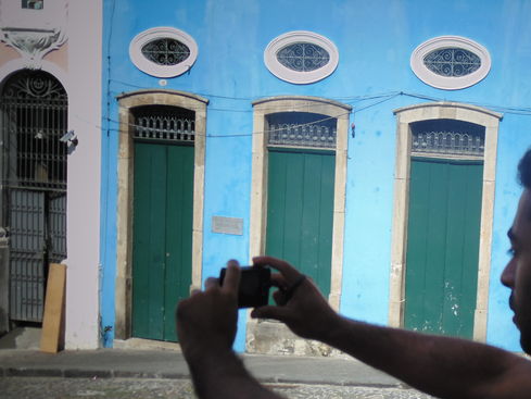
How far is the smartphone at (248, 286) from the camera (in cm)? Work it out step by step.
Edges: (218, 281), (272, 281)
Real size across the view ≈ 7.5 cm
Apparent size = 272 - 218 = 54 px
Focal length ≈ 1330 px
Depth = focal length · real size / apparent size = 1330 · 7.5 / 54 = 184.7 cm
